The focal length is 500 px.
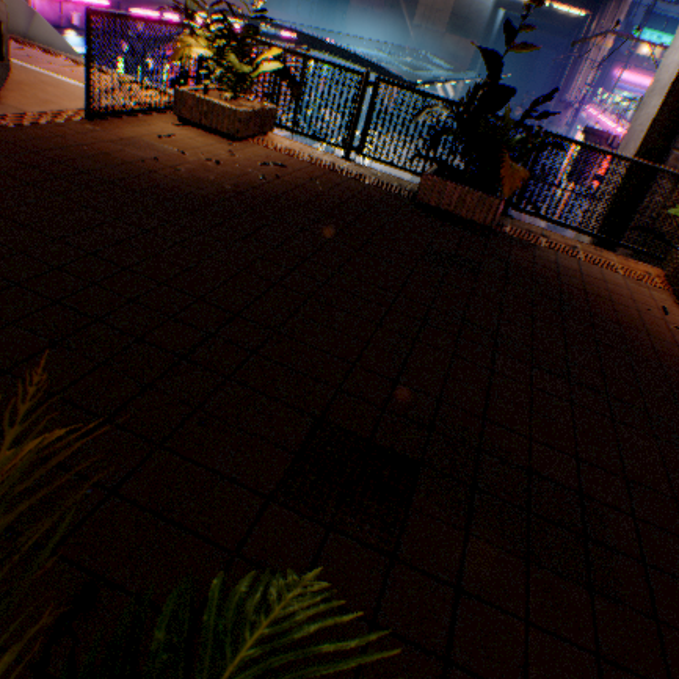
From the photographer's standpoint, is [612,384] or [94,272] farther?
[612,384]

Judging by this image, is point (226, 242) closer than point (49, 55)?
Yes

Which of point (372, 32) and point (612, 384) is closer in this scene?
point (612, 384)

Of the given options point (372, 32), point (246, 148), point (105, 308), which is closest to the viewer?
point (105, 308)

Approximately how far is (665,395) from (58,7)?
23866 millimetres

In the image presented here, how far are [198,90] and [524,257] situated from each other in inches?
200

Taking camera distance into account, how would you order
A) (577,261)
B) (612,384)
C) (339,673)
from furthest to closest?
(577,261)
(612,384)
(339,673)

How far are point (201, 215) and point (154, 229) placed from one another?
57 cm

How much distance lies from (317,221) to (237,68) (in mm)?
2766

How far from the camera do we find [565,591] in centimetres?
223

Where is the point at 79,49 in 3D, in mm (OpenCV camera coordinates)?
(-10646, -11978, 20160)

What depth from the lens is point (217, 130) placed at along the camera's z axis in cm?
680

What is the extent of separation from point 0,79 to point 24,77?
148cm

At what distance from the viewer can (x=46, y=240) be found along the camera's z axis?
3569 millimetres

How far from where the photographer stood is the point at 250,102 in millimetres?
7266

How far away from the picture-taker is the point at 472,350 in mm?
3733

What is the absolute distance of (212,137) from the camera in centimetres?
676

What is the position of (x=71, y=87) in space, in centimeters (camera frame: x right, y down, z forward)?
(-384, -366, 712)

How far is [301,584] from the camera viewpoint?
90 cm

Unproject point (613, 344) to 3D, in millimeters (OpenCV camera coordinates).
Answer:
(2470, 24, 4416)

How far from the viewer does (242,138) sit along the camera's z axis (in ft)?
22.6

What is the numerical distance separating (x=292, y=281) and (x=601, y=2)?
1521 inches

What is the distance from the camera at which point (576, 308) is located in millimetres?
4894
